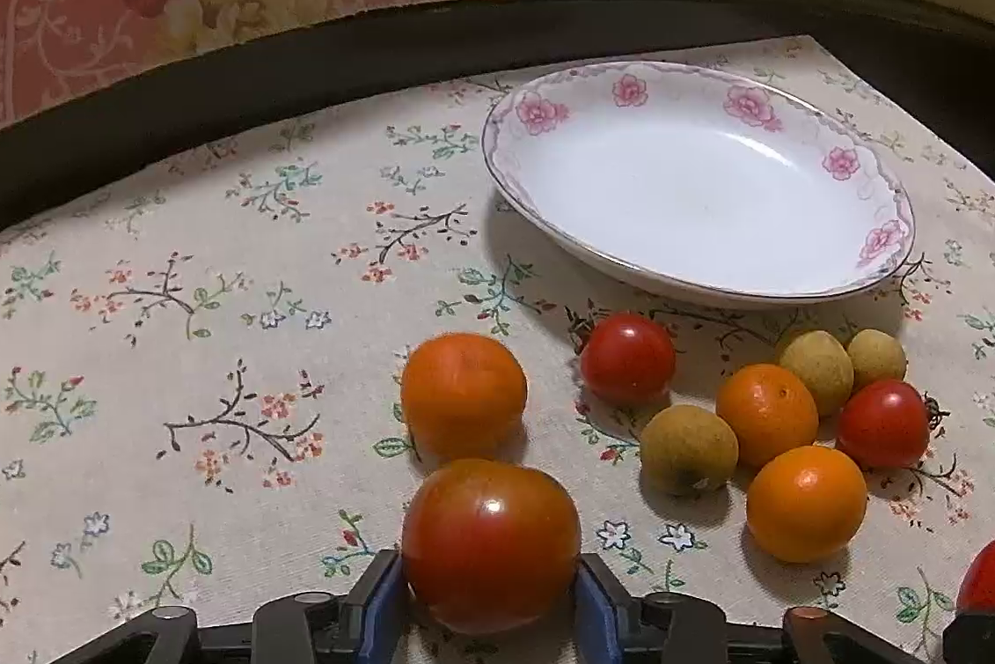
Which vertical edge of the picture, right or left, is furthest from the white flowered plate located at (701, 185)?
A: left B: right
-> A
If a cloth were dragged sideways across the view toward the left, which would be the final one it met, the large tomato located at (491, 538) or the small orange fruit located at (769, 407)?
A: the large tomato B: the small orange fruit
-> A
In a mirror-image copy of the picture, is the small orange fruit located at (769, 407) farther right than the large tomato located at (491, 538)?
A: yes B: no
-> B
